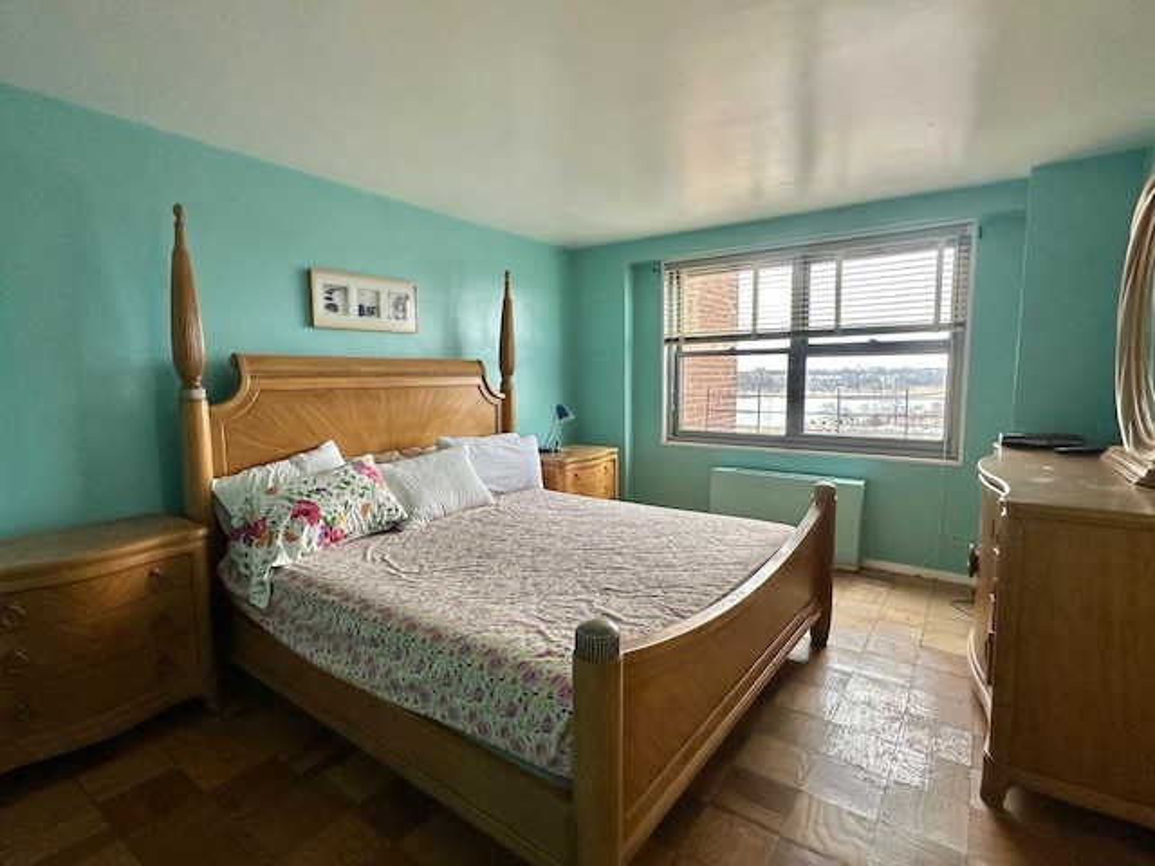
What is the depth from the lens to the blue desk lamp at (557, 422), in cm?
408.6
